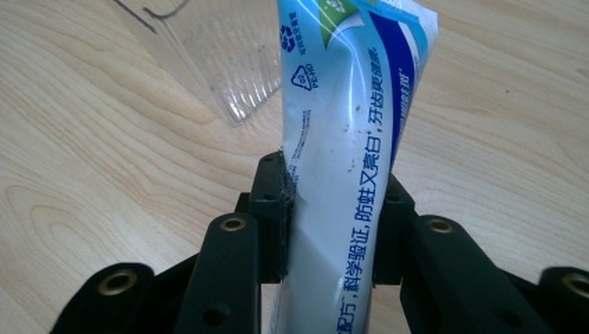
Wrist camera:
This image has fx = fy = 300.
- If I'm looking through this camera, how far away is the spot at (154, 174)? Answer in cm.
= 21.5
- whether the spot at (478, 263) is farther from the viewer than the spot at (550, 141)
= no
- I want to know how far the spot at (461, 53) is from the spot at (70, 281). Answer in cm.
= 31.6
